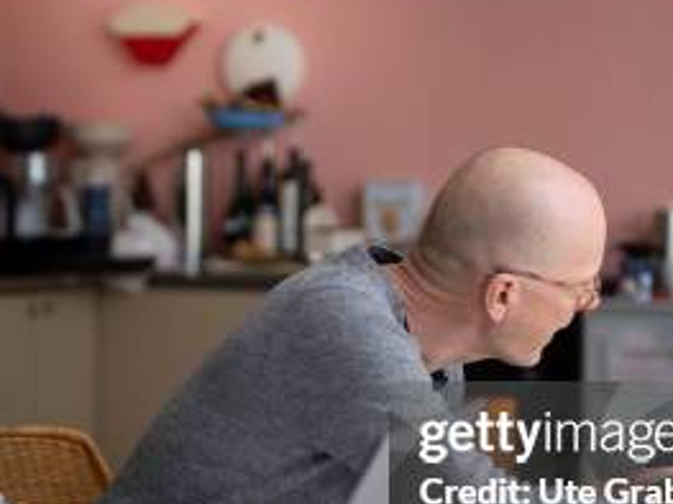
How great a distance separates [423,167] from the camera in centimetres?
658

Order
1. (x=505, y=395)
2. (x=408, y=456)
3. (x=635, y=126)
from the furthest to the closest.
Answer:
(x=635, y=126)
(x=505, y=395)
(x=408, y=456)

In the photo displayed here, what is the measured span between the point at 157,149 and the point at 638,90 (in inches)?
62.9

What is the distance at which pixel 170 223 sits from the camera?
6.79 m

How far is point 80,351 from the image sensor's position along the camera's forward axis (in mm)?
6443

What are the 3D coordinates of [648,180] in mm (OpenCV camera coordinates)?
(949, -218, 6337)

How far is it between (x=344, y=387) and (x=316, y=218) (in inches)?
163

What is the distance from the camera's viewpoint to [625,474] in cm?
273

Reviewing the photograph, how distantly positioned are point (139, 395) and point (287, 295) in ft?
13.1

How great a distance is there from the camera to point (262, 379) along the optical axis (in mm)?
2471

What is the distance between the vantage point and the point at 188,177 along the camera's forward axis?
6.61m

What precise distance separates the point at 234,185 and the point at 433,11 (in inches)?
33.9

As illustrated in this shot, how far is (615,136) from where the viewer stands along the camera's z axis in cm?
636

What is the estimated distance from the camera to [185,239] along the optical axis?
21.9ft

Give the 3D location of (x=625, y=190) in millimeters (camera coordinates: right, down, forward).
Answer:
(881, -187, 6345)

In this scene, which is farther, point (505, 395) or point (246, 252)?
point (246, 252)

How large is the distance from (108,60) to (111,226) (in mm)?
597

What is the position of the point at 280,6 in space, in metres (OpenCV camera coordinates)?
(-0.18, -0.79, 6.68)

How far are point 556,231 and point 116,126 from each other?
4289 mm

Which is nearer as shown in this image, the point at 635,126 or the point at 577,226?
the point at 577,226

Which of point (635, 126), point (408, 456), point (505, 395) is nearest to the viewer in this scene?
point (408, 456)

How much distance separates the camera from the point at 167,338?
21.0 ft

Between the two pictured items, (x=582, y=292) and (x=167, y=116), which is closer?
(x=582, y=292)
